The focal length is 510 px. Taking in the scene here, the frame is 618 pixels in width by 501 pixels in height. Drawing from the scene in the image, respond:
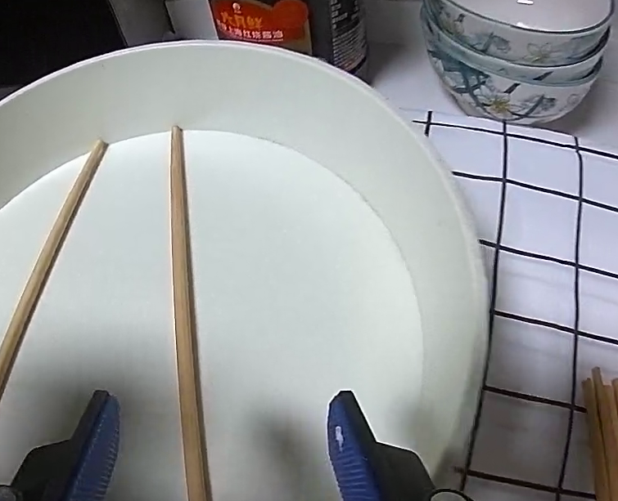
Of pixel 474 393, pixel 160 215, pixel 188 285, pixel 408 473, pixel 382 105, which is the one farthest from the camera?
pixel 160 215

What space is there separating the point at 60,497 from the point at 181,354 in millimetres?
132

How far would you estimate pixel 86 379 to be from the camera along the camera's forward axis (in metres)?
0.20

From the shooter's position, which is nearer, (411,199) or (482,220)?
(411,199)

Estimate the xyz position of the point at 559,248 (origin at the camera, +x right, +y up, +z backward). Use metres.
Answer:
(0.137, 0.003, -0.250)

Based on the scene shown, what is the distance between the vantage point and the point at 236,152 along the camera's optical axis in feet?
0.89

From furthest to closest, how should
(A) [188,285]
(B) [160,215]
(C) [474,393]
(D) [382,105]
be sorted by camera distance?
(B) [160,215] → (A) [188,285] → (D) [382,105] → (C) [474,393]

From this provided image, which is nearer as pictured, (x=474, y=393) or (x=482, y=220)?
(x=474, y=393)

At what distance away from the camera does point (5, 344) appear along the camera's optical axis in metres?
0.21

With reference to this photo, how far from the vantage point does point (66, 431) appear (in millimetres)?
186

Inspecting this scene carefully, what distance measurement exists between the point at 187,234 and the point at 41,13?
9.02 inches

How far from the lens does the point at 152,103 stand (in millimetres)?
268

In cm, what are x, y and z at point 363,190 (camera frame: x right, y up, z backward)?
(2.6, 2.9, -24.3)

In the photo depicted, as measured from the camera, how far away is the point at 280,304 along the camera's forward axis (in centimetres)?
21.8

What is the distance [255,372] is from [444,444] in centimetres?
9.4

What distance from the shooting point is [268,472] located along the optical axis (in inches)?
6.94

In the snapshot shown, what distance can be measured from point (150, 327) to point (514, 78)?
226 millimetres

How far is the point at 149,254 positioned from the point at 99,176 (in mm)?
71

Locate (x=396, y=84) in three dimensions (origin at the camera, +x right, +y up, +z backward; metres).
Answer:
(0.064, 0.116, -0.337)

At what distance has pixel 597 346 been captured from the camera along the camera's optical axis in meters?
0.22

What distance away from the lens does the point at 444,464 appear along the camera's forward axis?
4.79 inches

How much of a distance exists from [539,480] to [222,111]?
24.4cm
